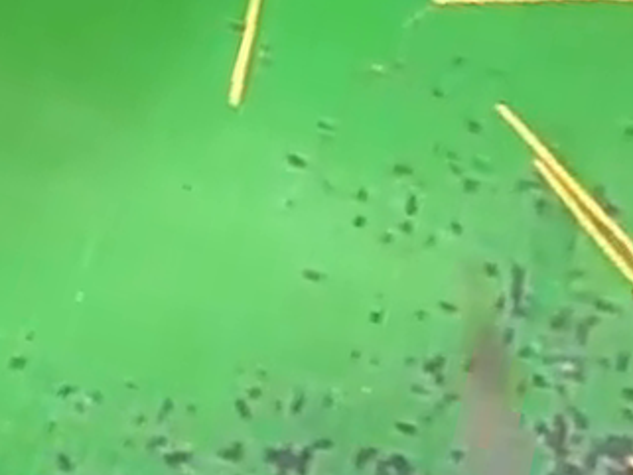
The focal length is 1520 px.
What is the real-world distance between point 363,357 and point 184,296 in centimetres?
3.6

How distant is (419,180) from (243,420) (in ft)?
0.195

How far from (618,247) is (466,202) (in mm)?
31

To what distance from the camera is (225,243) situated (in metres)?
0.298

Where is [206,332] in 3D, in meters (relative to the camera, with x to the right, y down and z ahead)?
(-0.021, 0.018, 0.292)

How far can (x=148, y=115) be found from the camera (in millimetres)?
302

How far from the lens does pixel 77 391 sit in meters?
0.286

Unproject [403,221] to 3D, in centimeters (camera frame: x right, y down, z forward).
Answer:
(1.7, -0.3, 30.3)

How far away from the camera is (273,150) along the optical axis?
11.92 inches

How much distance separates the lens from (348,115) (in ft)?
1.004

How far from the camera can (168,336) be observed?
291 millimetres

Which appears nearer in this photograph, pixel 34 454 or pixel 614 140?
pixel 34 454

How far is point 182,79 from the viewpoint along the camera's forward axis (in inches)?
11.98

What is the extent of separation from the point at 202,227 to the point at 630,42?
0.319 ft

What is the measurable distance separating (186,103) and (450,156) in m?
0.054

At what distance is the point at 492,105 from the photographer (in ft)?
1.020

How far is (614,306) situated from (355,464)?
0.060 meters

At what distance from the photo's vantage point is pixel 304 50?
308 mm

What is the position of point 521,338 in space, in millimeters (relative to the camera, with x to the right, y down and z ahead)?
(39, 19, 301)
